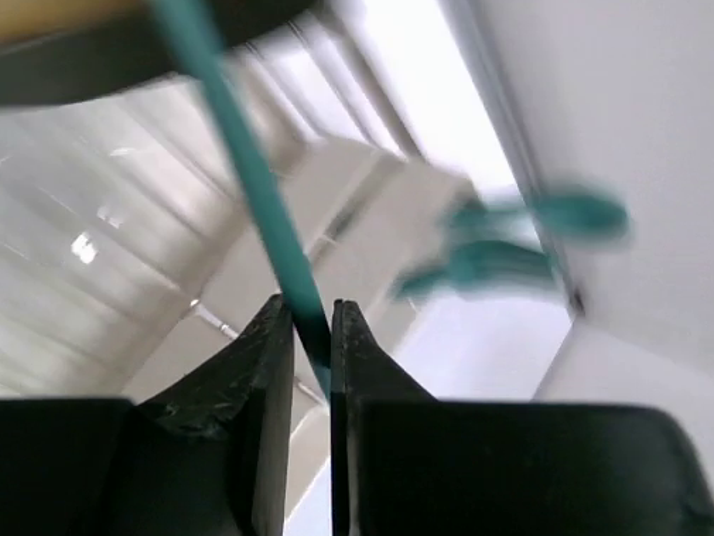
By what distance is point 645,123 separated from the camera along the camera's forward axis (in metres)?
0.564

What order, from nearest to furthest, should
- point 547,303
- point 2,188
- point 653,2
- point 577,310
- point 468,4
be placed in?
point 2,188
point 653,2
point 468,4
point 547,303
point 577,310

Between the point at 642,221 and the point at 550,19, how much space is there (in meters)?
0.350

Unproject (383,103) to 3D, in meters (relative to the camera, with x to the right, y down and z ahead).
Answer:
(0.024, -0.145, 0.488)

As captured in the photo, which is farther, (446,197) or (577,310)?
(577,310)

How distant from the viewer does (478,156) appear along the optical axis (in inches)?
24.26

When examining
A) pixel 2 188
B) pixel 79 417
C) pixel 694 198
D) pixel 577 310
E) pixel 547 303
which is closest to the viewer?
pixel 79 417

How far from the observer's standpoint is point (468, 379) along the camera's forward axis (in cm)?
72.1

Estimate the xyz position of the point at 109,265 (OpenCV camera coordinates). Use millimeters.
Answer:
(-147, -2, 324)

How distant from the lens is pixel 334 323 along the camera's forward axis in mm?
121

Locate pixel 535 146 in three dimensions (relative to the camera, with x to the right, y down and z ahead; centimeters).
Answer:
(22.5, -15.4, 70.4)

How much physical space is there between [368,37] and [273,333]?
0.402 m

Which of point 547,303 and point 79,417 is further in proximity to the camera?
point 547,303

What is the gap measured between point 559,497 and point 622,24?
0.532 metres

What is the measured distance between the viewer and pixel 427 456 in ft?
0.106

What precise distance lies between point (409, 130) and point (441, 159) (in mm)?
63

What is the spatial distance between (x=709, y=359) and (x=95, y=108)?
0.868 metres

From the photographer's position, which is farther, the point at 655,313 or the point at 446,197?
the point at 655,313

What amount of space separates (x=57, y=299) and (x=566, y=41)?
47.9 cm

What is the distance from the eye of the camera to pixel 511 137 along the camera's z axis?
670mm

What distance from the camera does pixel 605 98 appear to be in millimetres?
560

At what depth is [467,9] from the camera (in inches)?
21.09

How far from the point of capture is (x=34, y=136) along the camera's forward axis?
0.914 ft
